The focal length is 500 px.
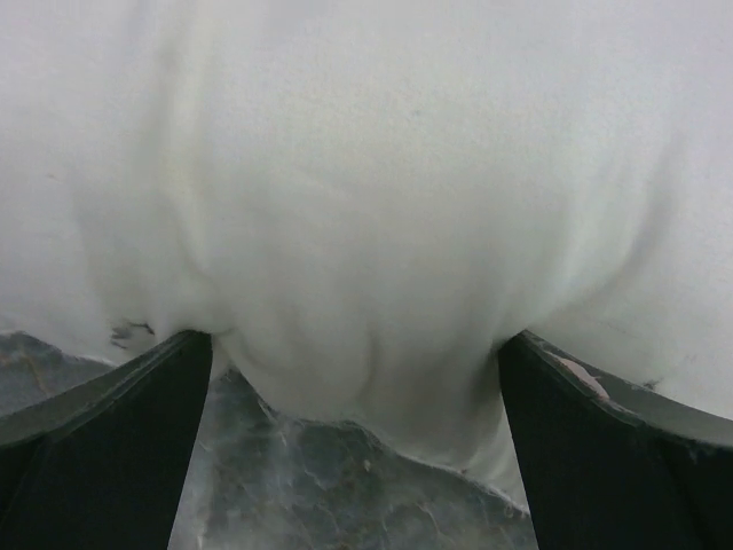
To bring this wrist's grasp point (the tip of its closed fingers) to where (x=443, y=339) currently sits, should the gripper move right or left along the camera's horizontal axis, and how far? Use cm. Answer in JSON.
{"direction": "right", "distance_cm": 2.6}

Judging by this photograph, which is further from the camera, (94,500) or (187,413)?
(187,413)

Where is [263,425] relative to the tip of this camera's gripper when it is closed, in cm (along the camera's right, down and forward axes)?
(-4.3, 5.1, 7.9)

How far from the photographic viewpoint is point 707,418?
0.265 ft

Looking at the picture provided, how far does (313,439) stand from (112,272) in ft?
0.429

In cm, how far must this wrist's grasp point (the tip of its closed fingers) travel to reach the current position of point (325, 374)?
1.4

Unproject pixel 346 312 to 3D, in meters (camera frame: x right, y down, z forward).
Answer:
(-0.006, 0.010, 0.135)

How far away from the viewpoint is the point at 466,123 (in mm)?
118

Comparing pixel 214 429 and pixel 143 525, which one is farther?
pixel 214 429

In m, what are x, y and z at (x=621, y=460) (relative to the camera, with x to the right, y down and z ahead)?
(0.041, 0.030, 0.079)

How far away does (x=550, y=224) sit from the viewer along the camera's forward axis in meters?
0.125

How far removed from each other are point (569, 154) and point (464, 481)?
6.52 inches

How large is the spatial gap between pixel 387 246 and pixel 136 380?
0.065 m

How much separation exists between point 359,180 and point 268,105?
0.027 metres

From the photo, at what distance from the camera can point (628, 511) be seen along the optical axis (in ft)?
0.255

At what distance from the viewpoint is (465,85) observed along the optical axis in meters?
0.116

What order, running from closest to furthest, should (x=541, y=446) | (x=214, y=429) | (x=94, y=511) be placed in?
(x=94, y=511) < (x=541, y=446) < (x=214, y=429)

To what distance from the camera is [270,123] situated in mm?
115

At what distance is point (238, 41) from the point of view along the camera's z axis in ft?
0.370

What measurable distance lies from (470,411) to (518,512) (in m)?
0.101

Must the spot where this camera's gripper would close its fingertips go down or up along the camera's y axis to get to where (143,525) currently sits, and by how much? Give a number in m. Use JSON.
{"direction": "down", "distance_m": 0.033}

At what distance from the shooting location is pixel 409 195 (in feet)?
0.396

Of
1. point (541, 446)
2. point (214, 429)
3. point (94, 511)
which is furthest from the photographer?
point (214, 429)

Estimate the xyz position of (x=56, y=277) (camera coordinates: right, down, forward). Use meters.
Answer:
(-0.086, 0.001, 0.135)

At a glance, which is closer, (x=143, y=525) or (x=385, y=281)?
(x=143, y=525)

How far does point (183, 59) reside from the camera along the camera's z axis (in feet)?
0.371
